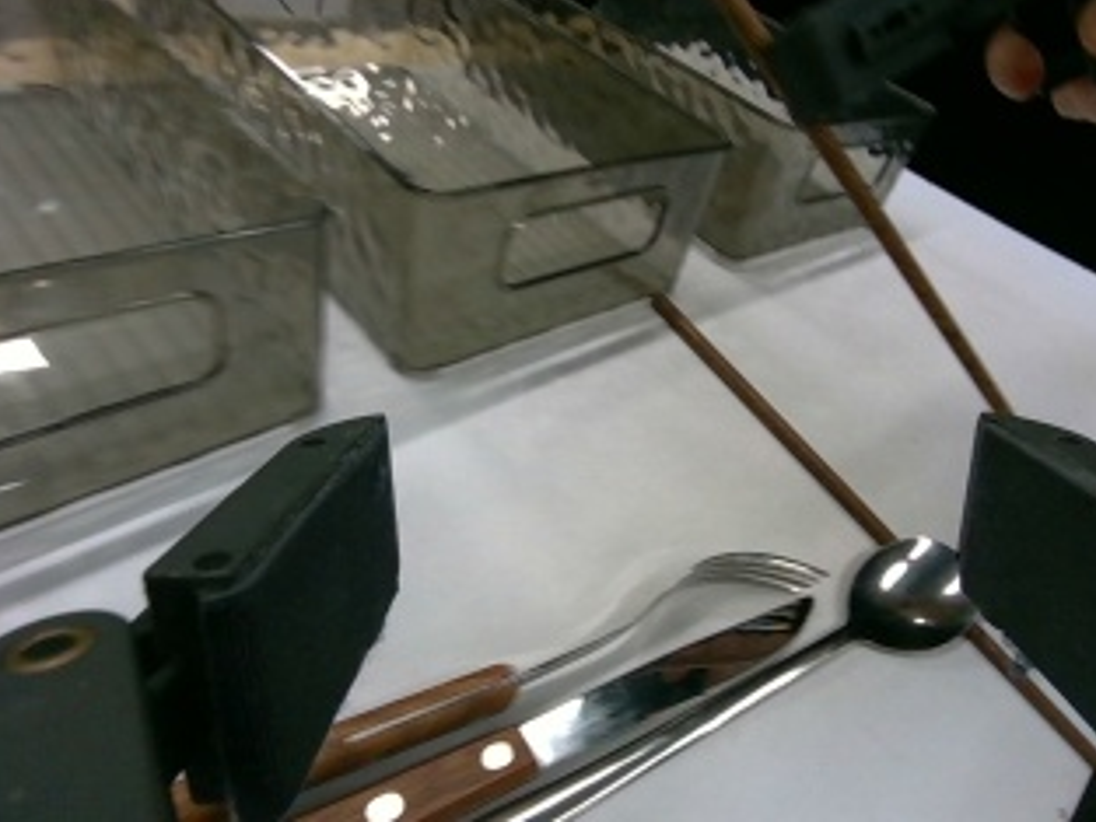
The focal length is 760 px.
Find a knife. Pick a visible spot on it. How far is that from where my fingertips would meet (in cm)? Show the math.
Where the fingertips would meet: pixel (683, 453), depth ≈ 11.4 cm
Knife: pixel (533, 750), depth ≈ 18.4 cm
Forward = object depth − fingertip depth = 18.4 − 11.4 = 7.0 cm
Right of the fingertips ≈ -3.0 cm
Down from the fingertips ≈ 7.7 cm
Distance = √(forward² + right² + down²) = √(7.0² + (-3.0)² + 7.7²) = 10.8 cm
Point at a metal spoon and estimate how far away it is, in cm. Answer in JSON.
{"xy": [912, 610], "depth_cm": 24.3}
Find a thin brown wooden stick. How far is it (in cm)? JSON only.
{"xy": [824, 138], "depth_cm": 20.5}
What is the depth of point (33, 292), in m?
0.165
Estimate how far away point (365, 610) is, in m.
0.088
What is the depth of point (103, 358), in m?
0.246
